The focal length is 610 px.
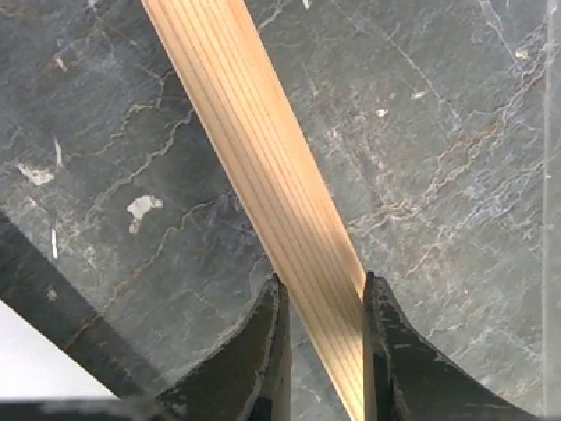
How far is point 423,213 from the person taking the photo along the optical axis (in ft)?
0.536

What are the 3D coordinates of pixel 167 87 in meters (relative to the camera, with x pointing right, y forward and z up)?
(-0.026, 0.146, 0.029)

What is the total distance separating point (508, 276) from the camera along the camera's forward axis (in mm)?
172

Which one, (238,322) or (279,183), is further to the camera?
(238,322)

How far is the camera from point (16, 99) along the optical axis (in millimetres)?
142

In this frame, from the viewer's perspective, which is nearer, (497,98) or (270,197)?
(270,197)

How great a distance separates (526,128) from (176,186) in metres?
0.095

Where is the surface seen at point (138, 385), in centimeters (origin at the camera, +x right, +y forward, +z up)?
(-3.8, 16.5, -4.7)

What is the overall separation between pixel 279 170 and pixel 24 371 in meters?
0.075

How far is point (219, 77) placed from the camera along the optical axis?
12.3cm

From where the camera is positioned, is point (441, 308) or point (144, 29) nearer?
point (144, 29)

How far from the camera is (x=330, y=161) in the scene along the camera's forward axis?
15.6 cm

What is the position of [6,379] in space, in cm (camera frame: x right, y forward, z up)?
(-6.2, 14.3, -3.9)

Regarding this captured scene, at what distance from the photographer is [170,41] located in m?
0.122

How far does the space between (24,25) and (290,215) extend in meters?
0.072

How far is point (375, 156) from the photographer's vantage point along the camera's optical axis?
15.7 cm

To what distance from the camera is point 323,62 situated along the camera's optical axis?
0.489 ft

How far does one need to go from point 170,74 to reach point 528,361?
13.5 cm

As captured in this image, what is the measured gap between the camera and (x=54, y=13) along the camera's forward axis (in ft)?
0.455

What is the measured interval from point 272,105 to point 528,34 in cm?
7.6
